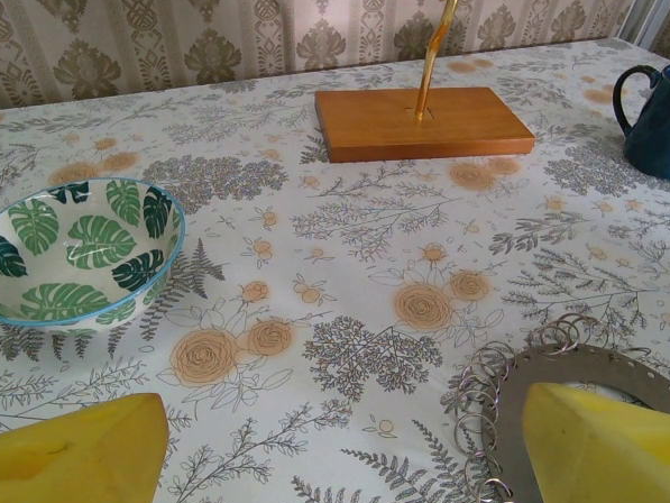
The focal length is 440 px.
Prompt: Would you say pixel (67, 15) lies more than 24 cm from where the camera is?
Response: yes

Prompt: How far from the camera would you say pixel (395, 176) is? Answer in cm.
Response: 41 cm

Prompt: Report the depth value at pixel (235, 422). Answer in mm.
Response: 240 mm

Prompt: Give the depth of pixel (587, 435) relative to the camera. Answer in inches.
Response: 3 in

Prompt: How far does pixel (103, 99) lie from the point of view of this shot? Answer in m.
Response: 0.50 m

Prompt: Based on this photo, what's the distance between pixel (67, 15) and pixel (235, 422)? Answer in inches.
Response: 18 in

